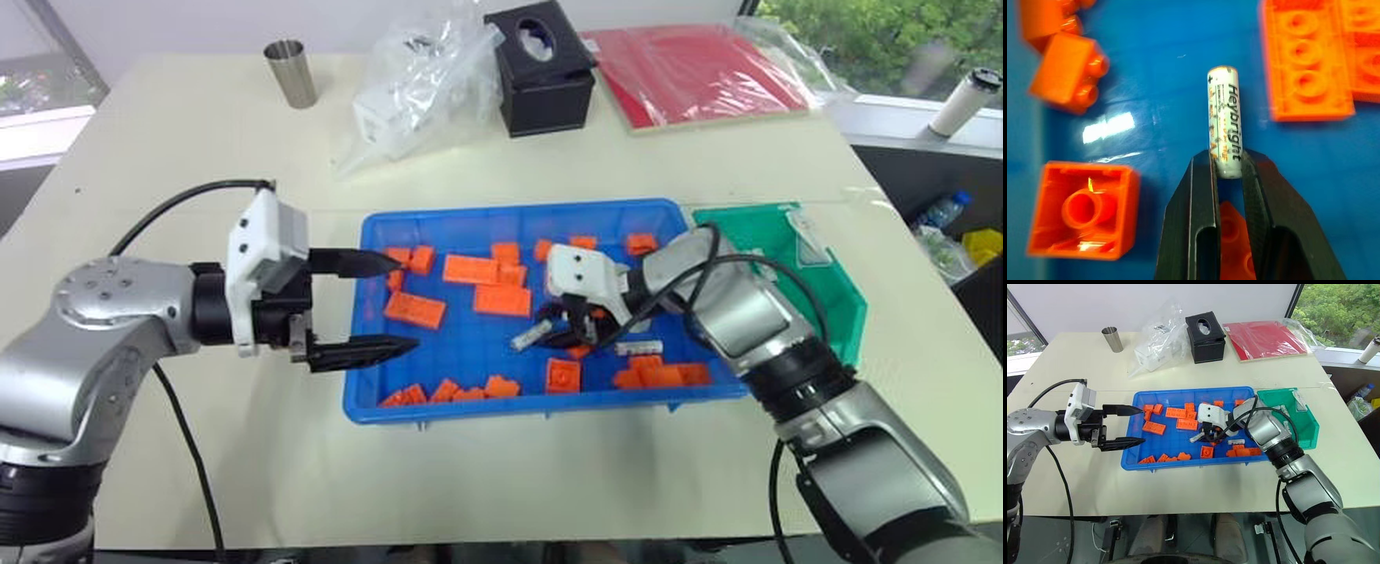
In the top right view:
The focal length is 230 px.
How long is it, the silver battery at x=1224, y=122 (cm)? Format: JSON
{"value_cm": 5.0}
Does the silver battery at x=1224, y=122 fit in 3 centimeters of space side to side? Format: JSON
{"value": true}
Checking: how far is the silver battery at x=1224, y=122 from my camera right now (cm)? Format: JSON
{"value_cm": 9.9}
